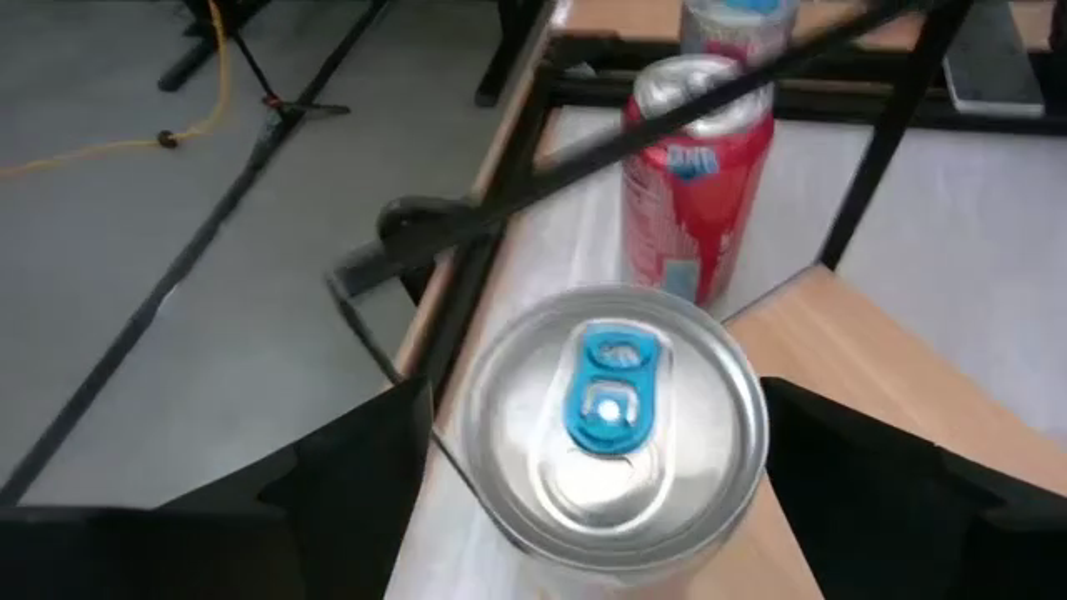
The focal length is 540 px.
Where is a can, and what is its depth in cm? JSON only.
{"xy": [617, 409], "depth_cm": 9.2}
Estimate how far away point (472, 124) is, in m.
1.840
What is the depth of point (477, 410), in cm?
9.3
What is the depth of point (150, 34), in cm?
253.1
